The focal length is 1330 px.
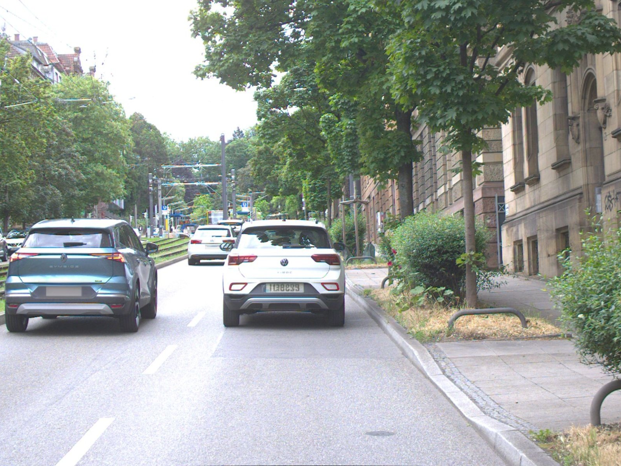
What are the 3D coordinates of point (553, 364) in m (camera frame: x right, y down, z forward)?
(2.41, 1.29, 13.20)

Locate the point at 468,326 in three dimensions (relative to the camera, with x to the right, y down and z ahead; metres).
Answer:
(1.82, 1.07, 15.39)

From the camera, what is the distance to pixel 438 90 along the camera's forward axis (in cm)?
1576

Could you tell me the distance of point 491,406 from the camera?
10.8m

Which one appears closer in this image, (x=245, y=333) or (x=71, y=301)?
(x=71, y=301)

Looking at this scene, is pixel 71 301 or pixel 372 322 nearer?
pixel 71 301

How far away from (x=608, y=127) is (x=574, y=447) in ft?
51.7

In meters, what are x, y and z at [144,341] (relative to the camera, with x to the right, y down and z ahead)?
(-2.16, 1.41, 17.32)

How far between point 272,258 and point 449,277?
100 inches

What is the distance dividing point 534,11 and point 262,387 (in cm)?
550

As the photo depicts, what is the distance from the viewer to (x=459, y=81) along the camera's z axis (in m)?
15.5

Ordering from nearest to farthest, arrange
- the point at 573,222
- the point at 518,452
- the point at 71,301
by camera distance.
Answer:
the point at 518,452 < the point at 71,301 < the point at 573,222

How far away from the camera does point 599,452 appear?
7.56m

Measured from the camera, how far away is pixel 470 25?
14728 millimetres

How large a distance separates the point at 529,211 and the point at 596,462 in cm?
2246

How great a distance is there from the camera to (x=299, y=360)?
15.1 meters

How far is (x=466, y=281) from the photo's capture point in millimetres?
17199

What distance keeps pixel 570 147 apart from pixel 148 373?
1335 centimetres

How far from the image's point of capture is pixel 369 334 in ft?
60.8

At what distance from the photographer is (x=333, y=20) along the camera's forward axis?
22739 millimetres

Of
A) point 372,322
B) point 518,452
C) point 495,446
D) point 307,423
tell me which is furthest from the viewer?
point 372,322

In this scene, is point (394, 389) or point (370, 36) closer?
point (394, 389)

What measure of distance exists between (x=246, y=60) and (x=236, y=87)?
1.27 metres
